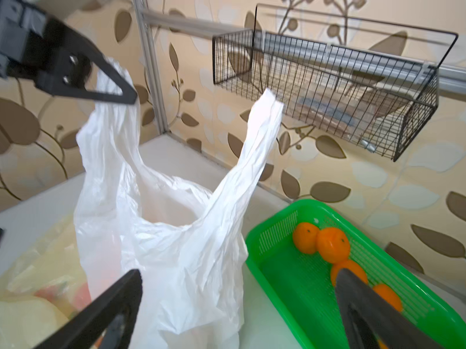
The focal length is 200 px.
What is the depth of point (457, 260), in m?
0.460
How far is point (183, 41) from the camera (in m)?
0.645
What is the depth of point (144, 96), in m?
0.817
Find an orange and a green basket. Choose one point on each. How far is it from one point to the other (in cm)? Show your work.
Orange: pixel (333, 244), depth ≈ 44.6 cm
Green basket: pixel (292, 275), depth ≈ 47.2 cm
Difference in the image plane ≈ 11.7 cm
Depth difference = 47.2 − 44.6 = 2.6 cm
Straight-line distance = √(difference in the image plane² + depth difference²) = √(11.7² + 2.6²) = 12.0 cm
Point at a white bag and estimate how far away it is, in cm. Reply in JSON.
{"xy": [143, 200], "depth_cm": 30.2}
